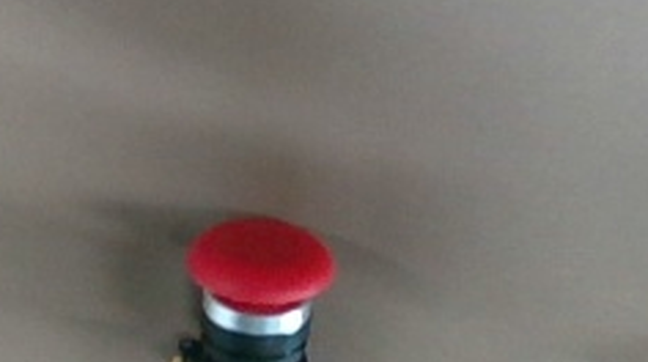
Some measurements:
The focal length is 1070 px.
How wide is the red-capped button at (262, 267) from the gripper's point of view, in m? 0.038
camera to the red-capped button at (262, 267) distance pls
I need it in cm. 27.5
